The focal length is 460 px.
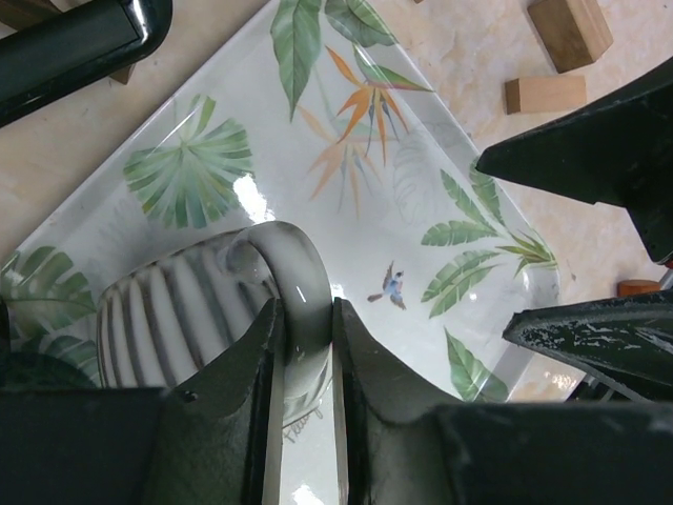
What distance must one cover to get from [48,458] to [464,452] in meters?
0.034

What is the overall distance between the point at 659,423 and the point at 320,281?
0.341 ft

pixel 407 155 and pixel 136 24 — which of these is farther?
pixel 407 155

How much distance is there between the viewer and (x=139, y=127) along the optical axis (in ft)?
0.702

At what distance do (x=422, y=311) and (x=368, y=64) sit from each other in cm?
16.7

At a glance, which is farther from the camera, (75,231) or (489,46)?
(489,46)

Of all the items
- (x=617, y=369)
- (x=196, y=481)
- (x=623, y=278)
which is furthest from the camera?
(x=623, y=278)

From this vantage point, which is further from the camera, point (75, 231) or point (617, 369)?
point (75, 231)

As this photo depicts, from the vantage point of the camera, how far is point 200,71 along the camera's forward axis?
22.7 cm

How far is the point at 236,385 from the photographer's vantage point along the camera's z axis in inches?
3.10

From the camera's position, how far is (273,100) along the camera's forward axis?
0.260 metres

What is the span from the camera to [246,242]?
14.3cm

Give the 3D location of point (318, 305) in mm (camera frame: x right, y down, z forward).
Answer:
(-6, 16, 133)

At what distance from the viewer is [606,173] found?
0.216 metres

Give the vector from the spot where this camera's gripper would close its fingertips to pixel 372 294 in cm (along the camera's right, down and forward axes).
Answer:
(3.2, 0.8, 14.9)

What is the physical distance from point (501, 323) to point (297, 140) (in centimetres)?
21.2

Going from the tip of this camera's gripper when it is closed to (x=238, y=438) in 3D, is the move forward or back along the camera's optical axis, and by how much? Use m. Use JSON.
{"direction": "back", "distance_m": 0.082}

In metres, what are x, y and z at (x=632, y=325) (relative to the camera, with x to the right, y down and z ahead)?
(0.087, 0.021, 0.138)

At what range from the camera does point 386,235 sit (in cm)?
30.1

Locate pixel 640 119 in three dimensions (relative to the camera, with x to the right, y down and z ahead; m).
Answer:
(0.127, -0.056, 0.197)

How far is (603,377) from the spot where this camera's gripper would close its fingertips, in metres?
0.099

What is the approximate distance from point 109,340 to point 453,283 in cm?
23.2

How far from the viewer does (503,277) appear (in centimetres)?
35.5

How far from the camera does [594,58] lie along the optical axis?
35.0 cm

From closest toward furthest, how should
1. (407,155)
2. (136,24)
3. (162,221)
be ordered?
(136,24)
(162,221)
(407,155)

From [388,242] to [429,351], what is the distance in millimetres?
85

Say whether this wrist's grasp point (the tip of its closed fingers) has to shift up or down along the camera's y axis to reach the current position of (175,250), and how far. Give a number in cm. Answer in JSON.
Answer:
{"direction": "up", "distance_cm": 2.0}
